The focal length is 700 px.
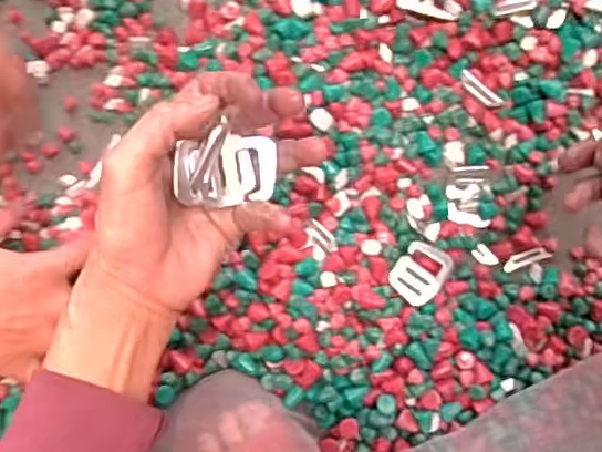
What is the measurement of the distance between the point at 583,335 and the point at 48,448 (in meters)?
0.355

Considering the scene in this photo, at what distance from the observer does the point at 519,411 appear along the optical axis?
19.25 inches

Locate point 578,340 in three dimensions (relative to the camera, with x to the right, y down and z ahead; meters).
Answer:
(0.198, 0.082, 0.488)

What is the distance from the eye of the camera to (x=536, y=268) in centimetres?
50.6

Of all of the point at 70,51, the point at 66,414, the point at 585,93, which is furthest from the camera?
the point at 70,51

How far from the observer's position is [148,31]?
0.539 meters

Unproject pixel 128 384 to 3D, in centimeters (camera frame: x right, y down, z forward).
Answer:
(-8.4, 7.8, 34.9)

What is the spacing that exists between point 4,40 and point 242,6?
18.5 cm

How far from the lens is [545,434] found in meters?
0.487

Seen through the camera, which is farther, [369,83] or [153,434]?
[369,83]

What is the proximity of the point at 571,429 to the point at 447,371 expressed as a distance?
0.318ft

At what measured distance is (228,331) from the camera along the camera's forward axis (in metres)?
0.501

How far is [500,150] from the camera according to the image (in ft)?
1.682

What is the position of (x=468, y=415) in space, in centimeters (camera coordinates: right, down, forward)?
(11.8, 13.3, 48.5)

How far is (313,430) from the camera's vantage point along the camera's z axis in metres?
0.498

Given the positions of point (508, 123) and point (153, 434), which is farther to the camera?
point (508, 123)

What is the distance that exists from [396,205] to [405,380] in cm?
12.5

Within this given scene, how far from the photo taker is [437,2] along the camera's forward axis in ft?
1.640

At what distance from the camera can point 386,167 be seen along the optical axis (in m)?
0.510

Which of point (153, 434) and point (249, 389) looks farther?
point (249, 389)

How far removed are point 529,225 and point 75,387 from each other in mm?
331

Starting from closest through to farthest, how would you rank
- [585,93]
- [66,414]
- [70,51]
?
1. [66,414]
2. [585,93]
3. [70,51]

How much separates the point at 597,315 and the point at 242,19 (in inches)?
13.17
